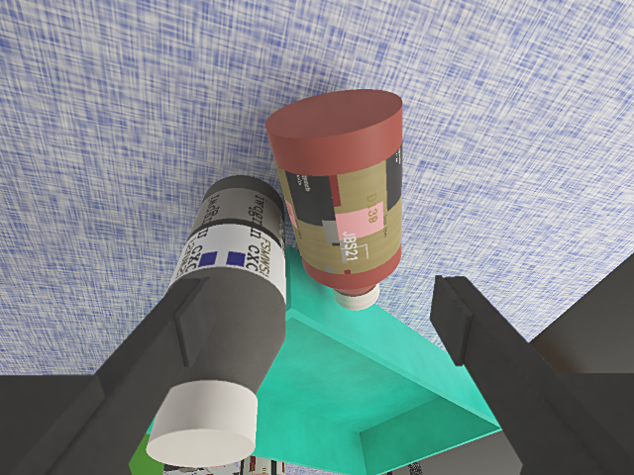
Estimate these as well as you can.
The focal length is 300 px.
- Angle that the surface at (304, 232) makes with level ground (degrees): 51
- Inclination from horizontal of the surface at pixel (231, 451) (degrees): 0
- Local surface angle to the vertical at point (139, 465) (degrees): 8
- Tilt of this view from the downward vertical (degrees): 38
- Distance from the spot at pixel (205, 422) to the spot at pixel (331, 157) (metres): 0.091
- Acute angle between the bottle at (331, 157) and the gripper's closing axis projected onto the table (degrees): 81
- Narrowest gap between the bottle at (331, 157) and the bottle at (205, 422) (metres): 0.006
